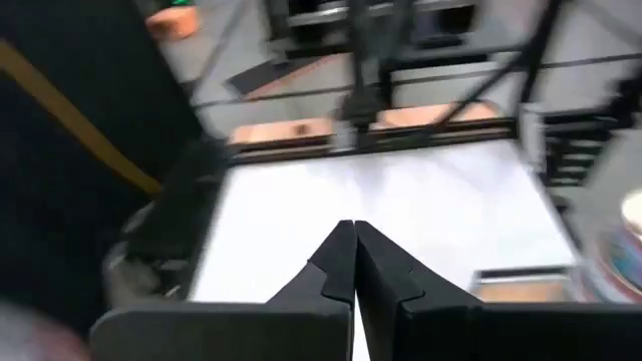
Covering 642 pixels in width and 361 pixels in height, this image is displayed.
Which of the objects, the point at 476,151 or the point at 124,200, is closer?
the point at 476,151

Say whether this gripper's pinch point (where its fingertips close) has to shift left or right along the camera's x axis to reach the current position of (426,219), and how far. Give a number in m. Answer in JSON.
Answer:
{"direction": "right", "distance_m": 0.203}

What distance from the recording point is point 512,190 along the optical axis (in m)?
0.687

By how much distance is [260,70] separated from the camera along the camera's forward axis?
10.175 ft

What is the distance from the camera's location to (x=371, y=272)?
0.264ft

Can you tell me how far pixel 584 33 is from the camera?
2637 mm

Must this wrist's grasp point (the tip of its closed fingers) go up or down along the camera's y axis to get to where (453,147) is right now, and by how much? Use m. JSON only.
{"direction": "up", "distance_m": 0.108}

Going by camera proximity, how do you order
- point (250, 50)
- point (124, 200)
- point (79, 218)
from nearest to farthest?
point (79, 218)
point (124, 200)
point (250, 50)

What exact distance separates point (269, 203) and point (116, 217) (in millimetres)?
1315

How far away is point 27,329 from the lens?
1.080m

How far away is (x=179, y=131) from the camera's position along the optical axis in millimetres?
1834

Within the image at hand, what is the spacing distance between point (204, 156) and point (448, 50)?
0.989 m

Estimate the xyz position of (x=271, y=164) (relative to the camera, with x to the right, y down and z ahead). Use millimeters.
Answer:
(-138, -49, 860)

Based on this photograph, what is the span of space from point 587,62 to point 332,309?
3168 mm

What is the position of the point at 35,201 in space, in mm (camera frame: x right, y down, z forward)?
(-1206, 73, 1346)

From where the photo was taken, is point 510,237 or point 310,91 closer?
point 510,237

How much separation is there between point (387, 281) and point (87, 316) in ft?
5.555

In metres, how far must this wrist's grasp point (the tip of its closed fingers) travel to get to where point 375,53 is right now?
0.243

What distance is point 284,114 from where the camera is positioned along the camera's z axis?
253.4cm

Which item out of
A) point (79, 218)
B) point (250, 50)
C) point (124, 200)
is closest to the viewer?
point (79, 218)

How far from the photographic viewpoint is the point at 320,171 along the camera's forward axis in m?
0.815

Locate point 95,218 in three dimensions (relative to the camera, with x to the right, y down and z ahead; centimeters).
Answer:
(-112.6, 17.0, 159.1)

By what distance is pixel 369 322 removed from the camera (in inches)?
3.39

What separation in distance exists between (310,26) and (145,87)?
1.576 meters

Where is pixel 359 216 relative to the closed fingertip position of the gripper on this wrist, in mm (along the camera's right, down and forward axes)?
(68, 51, 595)

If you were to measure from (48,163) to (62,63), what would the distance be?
42.3 cm

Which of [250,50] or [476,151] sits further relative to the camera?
[250,50]
